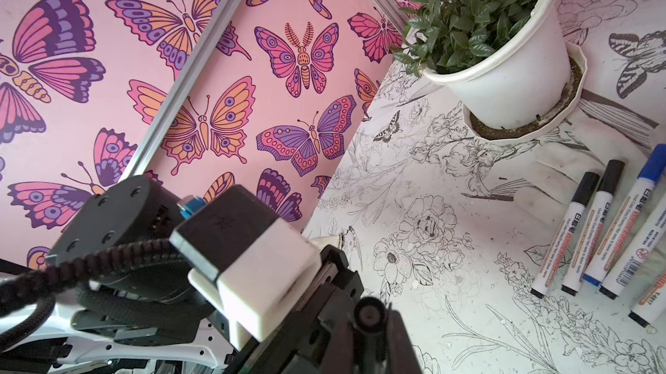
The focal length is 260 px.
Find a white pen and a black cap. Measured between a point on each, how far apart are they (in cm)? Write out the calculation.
White pen: pixel (609, 246), depth ≈ 24.6 cm
Black cap: pixel (615, 168), depth ≈ 26.9 cm
Gap across the image ≈ 7.4 cm
Depth gap = 26.9 - 24.6 = 2.3 cm
Distance = √(gap across the image² + depth gap²) = √(7.4² + 2.3²) = 7.7 cm
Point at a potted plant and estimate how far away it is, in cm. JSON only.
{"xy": [484, 46], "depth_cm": 27.9}
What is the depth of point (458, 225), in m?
0.390
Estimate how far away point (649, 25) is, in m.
0.313
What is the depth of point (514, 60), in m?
0.285
